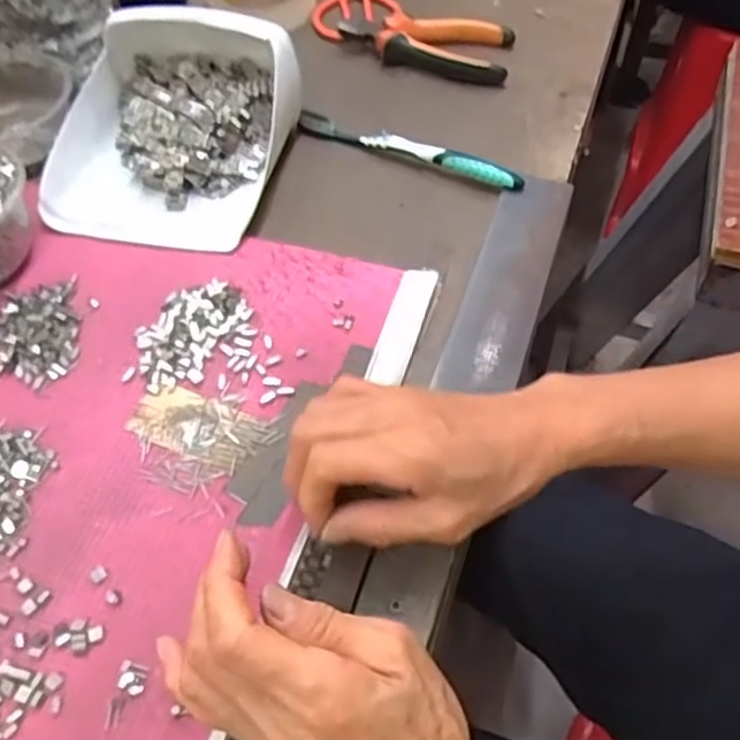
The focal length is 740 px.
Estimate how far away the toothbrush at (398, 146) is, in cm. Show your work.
Edge pixels: (299, 118), (525, 185)
Physical span across the view ≈ 17.8 cm
Span in pixels = √((525 - 299)² + (185 - 118)²) = 236 px
Distance = focal length · physical span / span in pixels = 740 · 17.8 / 236 = 55.8 cm
